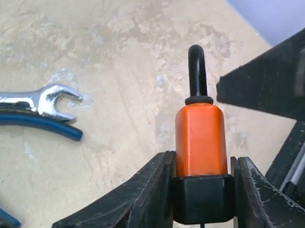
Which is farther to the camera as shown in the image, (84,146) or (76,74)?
(76,74)

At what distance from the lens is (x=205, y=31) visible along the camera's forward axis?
1.786 feet

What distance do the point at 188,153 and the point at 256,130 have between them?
1.330 feet

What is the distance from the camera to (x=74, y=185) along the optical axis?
0.367 m

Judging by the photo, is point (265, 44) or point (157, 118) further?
point (265, 44)

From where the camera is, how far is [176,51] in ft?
1.645

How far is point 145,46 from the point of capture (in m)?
0.483

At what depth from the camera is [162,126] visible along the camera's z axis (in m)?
0.435

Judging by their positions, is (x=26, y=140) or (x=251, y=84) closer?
(x=251, y=84)

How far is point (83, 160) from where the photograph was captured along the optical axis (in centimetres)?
38.2

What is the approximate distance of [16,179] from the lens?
1.156ft

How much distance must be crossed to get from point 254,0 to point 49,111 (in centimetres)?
44.8

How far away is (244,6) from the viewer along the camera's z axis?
0.636 metres

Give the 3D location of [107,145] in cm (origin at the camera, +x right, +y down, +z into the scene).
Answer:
(-5.0, 3.7, 39.8)

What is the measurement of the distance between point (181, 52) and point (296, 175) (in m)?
0.263

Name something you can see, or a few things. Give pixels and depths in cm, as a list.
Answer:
- orange padlock [201, 140]: 11.3 cm

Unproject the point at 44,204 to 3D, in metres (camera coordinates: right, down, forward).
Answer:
(-0.103, 0.089, 0.350)

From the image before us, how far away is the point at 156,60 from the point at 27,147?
20.6 centimetres
